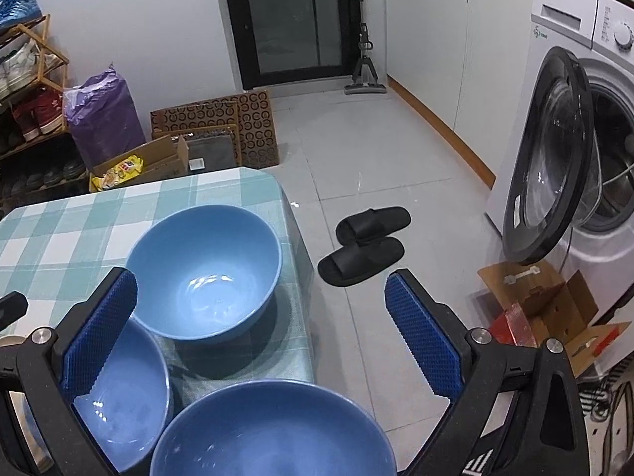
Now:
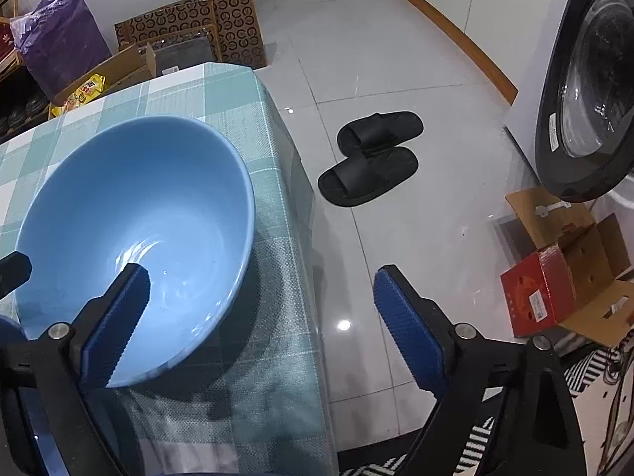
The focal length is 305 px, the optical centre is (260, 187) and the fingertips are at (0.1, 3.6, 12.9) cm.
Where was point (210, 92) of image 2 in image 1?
[245, 190]
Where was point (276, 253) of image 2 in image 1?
[289, 293]
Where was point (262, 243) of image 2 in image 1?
[280, 286]
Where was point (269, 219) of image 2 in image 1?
[284, 273]
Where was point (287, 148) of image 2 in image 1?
[296, 234]
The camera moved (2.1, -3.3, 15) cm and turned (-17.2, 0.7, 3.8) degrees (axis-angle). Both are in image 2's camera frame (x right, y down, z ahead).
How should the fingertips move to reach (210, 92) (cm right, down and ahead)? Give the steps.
Same point in image 1: (245, 190)
Lens distortion: small
Without the rotation = (245, 190) rotated by (17.2, -0.7, -3.8) degrees = (238, 97)
Parallax in x = 238 - 210 = 28 px
Pixels from centre = 238 - 260 = -22 px
Depth = (focal length * move right - pixels from centre * move ahead) / parallax = (305 * 2.1 - (-22) * 15) / 28 = (640.5 - (-330)) / 28 = 970.5 / 28 = 34.7 cm
Right of the camera ≈ -5.9 cm
Down from the camera ≈ -11.3 cm
From the fingertips = (right, down, depth) - fingertips = (-5.9, -11.3, 34.7) - (0.1, 3.6, 12.9) = (-6.0, -14.9, 21.8) cm
Between the fingers? no
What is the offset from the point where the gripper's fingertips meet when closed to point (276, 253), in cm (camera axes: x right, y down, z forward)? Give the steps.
Same point in image 1: (289, 293)
Lens distortion: too large to triangulate
Depth by eye ≈ 22.1 cm
Right of the camera = (x - centre x) * depth / focal length = (276 - 260) * 22.1 / 305 = 1.2 cm
Down from the camera = (y - centre y) * depth / focal length = (253 - 187) * 22.1 / 305 = 4.8 cm
From the fingertips = (right, down, depth) - fingertips = (1.2, 4.8, 22.1) - (0.1, 3.6, 12.9) = (1.1, 1.2, 9.2) cm
Between the fingers? no
